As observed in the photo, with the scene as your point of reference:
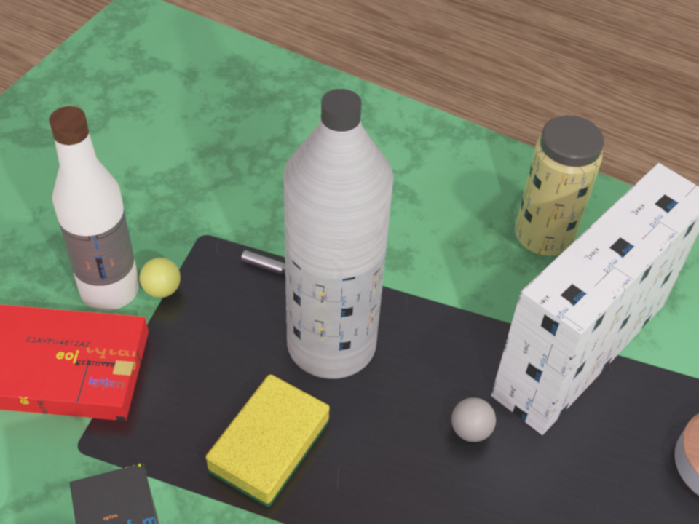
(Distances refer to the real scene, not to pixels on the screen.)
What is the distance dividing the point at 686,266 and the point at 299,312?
43.8cm

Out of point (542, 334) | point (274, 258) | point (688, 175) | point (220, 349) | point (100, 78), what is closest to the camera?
point (542, 334)

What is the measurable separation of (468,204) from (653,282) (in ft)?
0.846

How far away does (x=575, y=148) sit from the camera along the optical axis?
0.941 m

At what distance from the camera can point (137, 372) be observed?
0.935 m

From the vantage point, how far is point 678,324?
1.000 m

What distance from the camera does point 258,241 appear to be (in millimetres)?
1049

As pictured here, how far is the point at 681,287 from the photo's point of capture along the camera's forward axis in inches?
40.56

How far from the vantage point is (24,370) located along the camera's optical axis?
0.907 metres

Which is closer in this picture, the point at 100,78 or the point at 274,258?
the point at 274,258

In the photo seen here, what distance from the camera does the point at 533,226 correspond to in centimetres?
102.0

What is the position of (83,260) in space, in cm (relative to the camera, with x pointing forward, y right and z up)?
(92.4, -24.9, 0.2)

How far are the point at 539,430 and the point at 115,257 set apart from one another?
42.8 cm

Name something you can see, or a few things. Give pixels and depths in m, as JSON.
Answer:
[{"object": "bottle", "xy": [91, 217], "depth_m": 0.878}, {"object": "ball", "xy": [159, 277], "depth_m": 0.968}]

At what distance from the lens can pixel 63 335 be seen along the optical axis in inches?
36.68

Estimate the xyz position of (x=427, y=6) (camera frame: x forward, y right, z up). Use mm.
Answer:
(2777, 218, 717)

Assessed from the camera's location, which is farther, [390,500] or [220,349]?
[220,349]

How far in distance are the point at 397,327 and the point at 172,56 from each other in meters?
0.487
